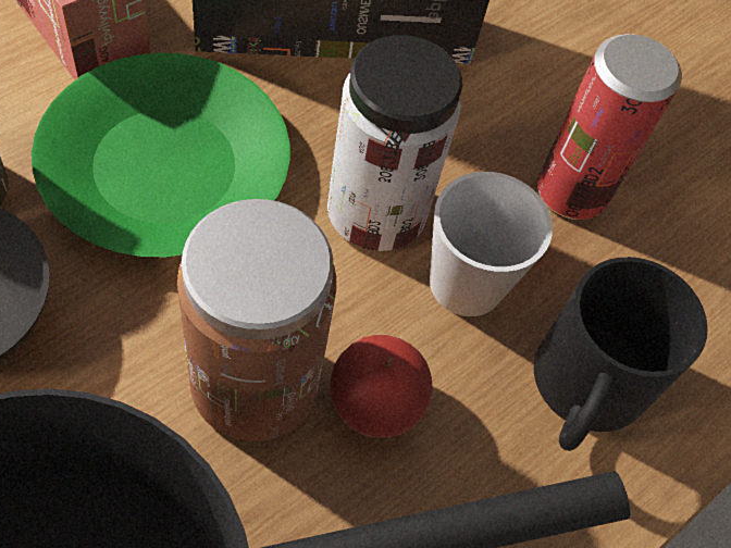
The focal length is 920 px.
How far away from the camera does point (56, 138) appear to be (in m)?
0.623

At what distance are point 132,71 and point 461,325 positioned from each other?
0.296m

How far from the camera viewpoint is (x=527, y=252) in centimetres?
58.3

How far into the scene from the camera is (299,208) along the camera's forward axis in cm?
63.8

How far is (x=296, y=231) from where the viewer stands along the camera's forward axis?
451mm

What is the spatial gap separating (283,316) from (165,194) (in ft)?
0.770

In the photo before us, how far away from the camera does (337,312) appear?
1.969 feet

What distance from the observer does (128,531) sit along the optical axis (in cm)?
51.2

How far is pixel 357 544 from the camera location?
1.327ft

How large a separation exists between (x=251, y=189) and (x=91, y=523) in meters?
0.240

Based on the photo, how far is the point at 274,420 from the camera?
520 millimetres

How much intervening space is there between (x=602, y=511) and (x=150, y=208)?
14.10 inches

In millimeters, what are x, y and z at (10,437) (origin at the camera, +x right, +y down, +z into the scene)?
(-180, 83, 464)

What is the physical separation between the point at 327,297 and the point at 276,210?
50 millimetres

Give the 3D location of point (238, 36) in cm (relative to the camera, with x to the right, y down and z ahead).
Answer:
(-9.4, -17.7, 68.6)

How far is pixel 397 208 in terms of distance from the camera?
1.895ft

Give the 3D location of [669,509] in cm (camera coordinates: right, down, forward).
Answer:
(18.1, 14.1, 56.0)

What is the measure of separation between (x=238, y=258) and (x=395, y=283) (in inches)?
7.67
